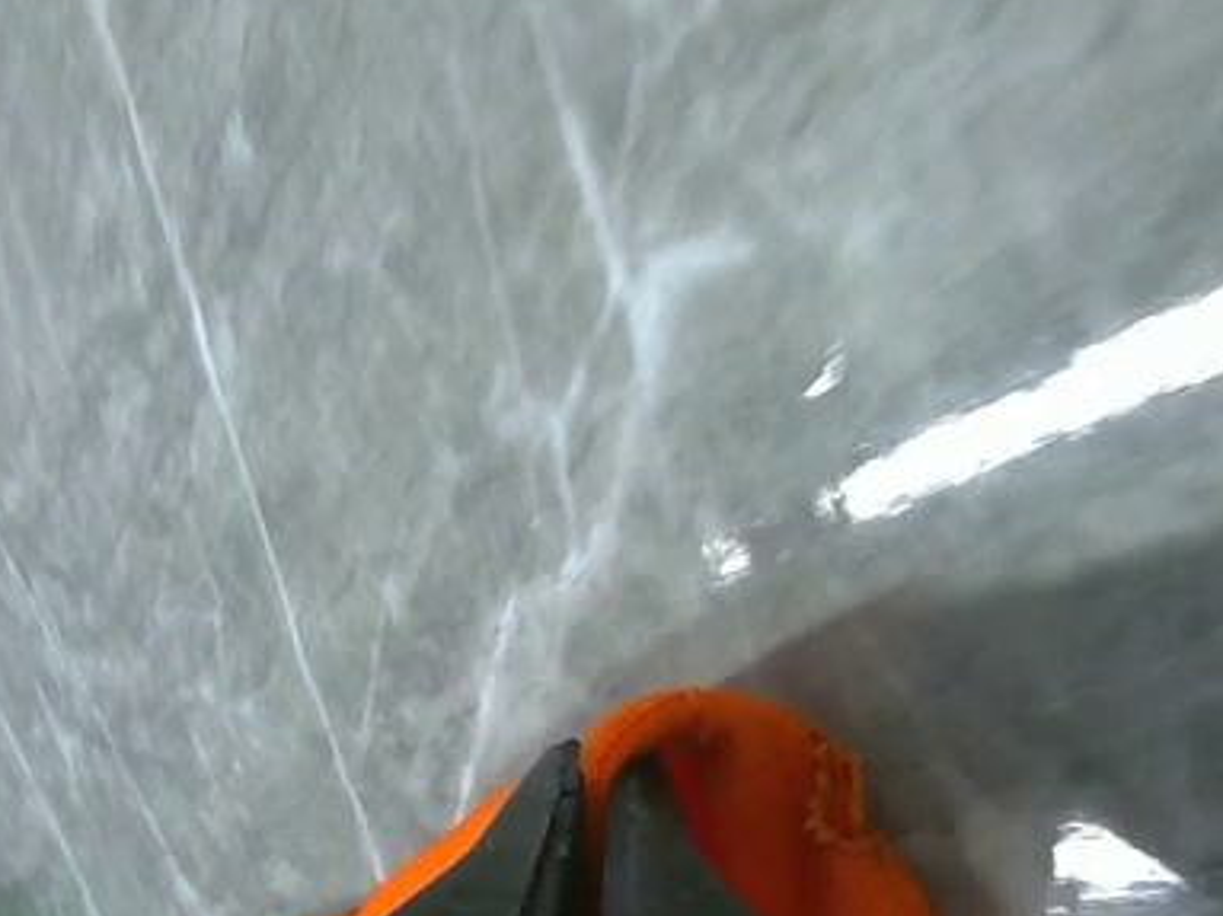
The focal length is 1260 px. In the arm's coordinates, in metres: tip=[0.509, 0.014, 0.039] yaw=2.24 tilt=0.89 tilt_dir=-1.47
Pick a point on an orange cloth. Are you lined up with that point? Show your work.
Orange cloth: at (767, 793)
Spot straight below the gripper: (735, 709)
Offset right in the picture ≈ 0.015 m
Offset up in the picture ≈ -0.002 m
Picture right, in the arm's axes = (cos(yaw), sin(yaw)) = (cos(2.24), sin(2.24)) = (-0.620, 0.784)
Picture up, in the arm's axes = (-sin(yaw), cos(yaw)) = (-0.784, -0.620)
Move = offset right × picture right + offset up × picture up = 0.015 × (-0.620, 0.784) + (-0.002) × (-0.784, -0.620) = (-0.008, 0.013) m
Target = tip + move = (0.509, 0.014) + (-0.008, 0.013) = (0.501, 0.027) m
Distance to move = √((-0.008)² + 0.013²) = 0.015 m
Lined up (within 0.02 m)? 0.015 < 0.02, so yes
